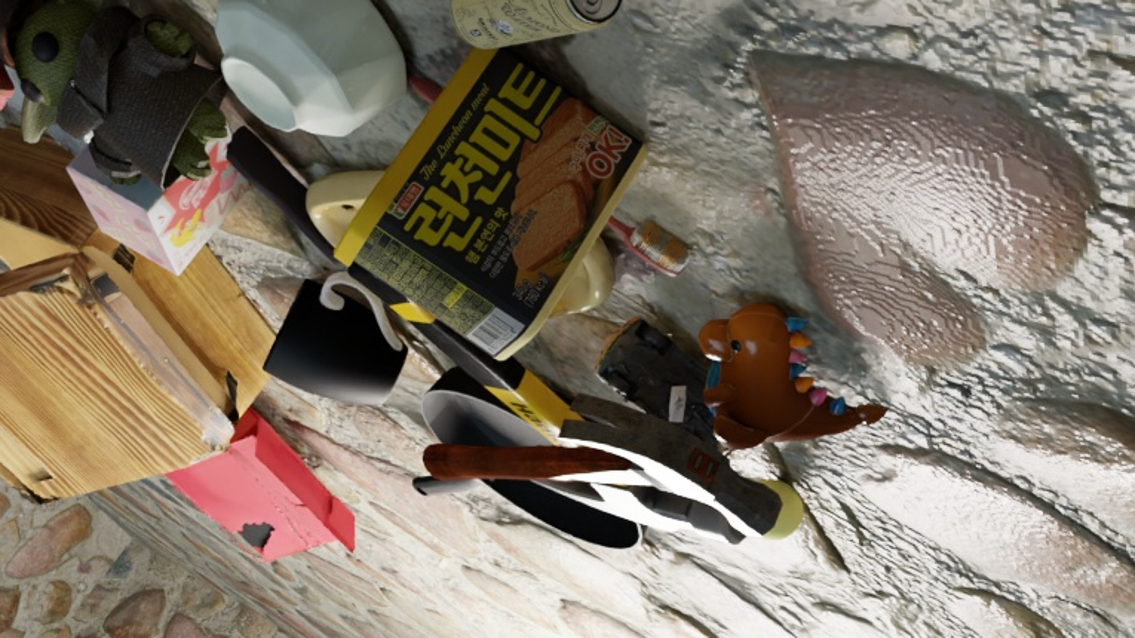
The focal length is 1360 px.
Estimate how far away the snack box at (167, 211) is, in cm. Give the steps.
Edges: (71, 181), (245, 181)
True size across the line of sight: about 12.8 cm
Size in pixels = 245 - 71 = 174 px
Depth = focal length * true size / size in pixels = 1360 * 12.8 / 174 = 100.0 cm
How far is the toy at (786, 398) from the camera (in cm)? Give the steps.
Edges: (707, 405), (885, 407)
True size across the line of sight: about 9.7 cm
Size in pixels = sqrt((885 - 707)^2 + (407 - 405)^2) = 178 px
Depth = focal length * true size / size in pixels = 1360 * 9.7 / 178 = 74.1 cm
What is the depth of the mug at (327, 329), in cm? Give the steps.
Edges: (287, 312), (402, 369)
True size across the line of sight: about 10.3 cm
Size in pixels = sqrt((402 - 287)^2 + (369 - 312)^2) = 128 px
Depth = focal length * true size / size in pixels = 1360 * 10.3 / 128 = 109.4 cm
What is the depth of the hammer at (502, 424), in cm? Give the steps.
Edges: (350, 269), (744, 536)
True size across the line of sight: about 29.6 cm
Size in pixels = sqrt((744 - 350)^2 + (536 - 269)^2) = 476 px
Depth = focal length * true size / size in pixels = 1360 * 29.6 / 476 = 84.6 cm
